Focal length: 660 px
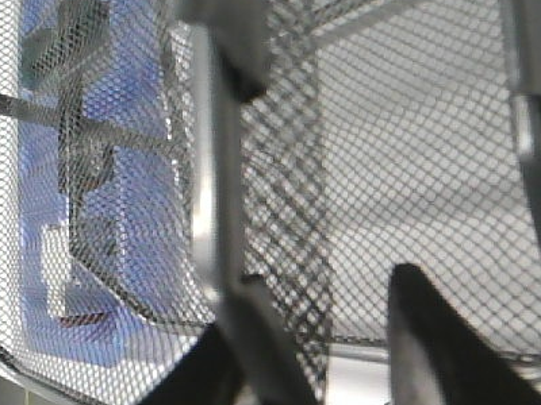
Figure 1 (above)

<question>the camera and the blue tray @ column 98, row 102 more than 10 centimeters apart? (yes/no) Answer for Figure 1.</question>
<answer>Yes.</answer>
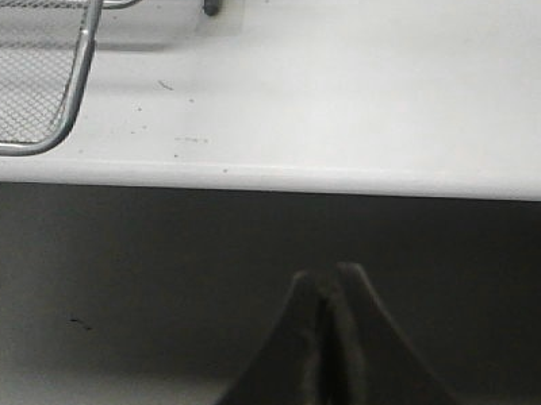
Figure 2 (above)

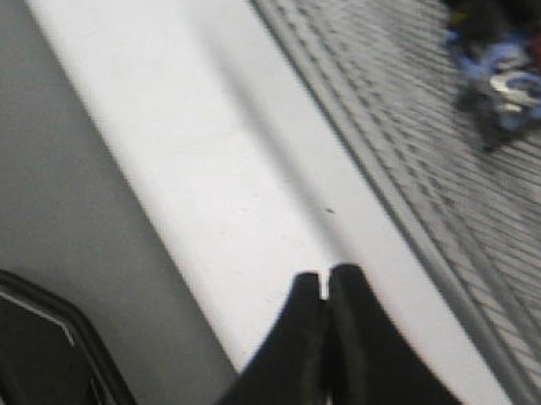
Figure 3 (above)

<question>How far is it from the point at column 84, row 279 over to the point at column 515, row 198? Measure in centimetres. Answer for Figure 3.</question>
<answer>83.0</answer>
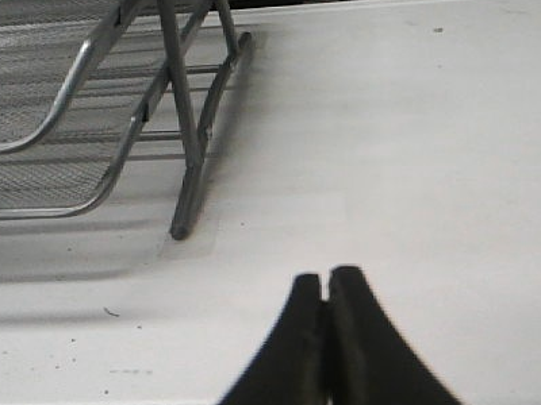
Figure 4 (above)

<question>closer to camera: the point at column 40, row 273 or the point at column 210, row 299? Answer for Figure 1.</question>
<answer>point at column 210, row 299</answer>
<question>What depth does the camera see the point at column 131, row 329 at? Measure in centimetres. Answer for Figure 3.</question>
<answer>98.7</answer>
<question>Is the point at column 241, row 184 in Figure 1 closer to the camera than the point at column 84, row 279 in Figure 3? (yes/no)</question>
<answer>Yes.</answer>
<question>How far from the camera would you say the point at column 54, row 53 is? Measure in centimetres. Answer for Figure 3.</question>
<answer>29.7</answer>
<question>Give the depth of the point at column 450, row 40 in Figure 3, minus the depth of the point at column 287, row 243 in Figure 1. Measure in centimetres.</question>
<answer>7.3</answer>
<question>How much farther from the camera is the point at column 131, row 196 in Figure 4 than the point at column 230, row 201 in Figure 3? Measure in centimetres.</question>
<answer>16.5</answer>
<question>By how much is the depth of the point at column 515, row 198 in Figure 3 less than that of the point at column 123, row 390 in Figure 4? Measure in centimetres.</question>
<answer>5.1</answer>
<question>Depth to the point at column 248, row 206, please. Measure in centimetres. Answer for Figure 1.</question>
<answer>7.8</answer>
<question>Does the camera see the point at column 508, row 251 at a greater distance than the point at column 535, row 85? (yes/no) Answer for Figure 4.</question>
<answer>No.</answer>
